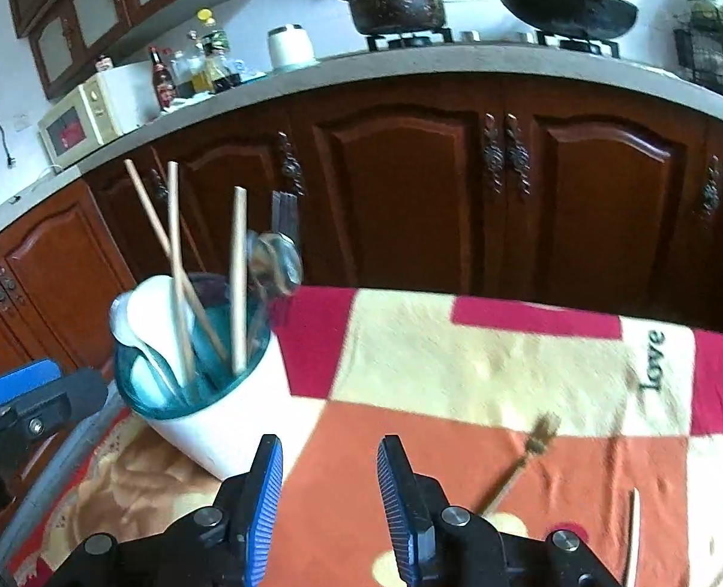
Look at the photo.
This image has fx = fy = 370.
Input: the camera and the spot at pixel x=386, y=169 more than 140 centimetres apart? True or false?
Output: False
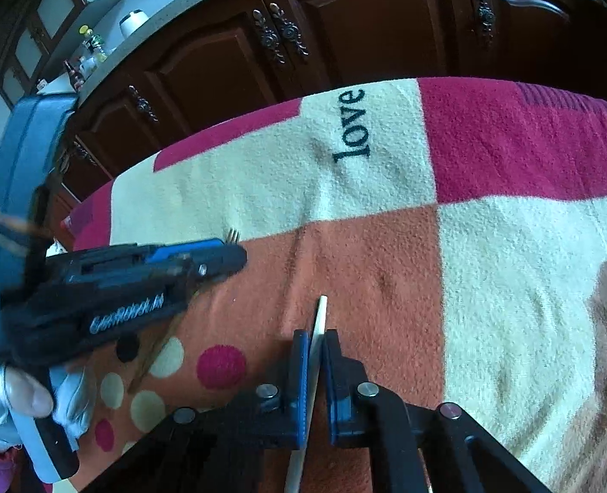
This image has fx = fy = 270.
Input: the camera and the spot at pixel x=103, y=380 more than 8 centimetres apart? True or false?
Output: True
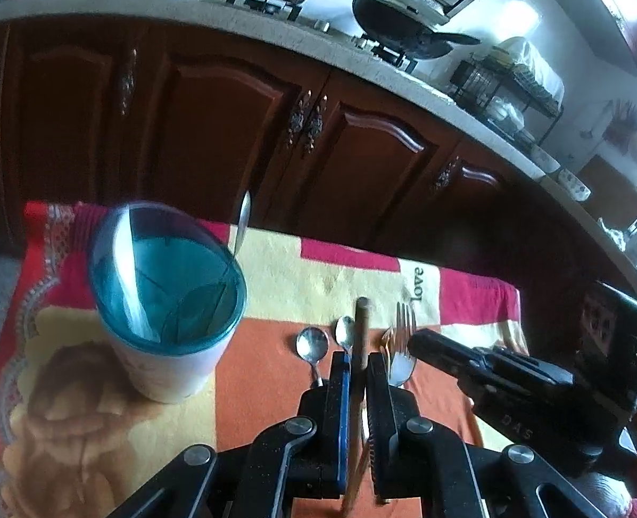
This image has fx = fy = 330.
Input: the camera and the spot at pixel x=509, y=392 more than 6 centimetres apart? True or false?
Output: True
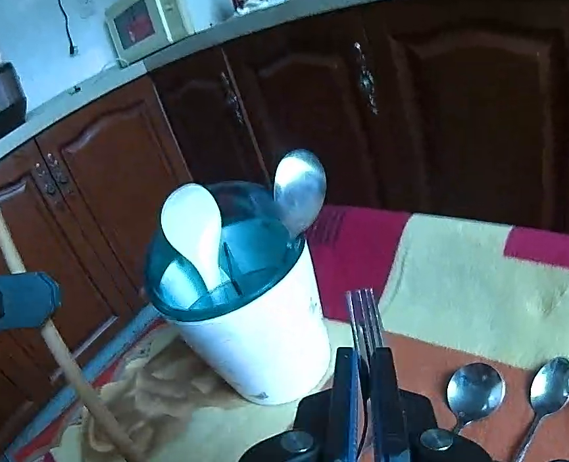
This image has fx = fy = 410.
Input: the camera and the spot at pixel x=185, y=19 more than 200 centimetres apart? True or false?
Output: False
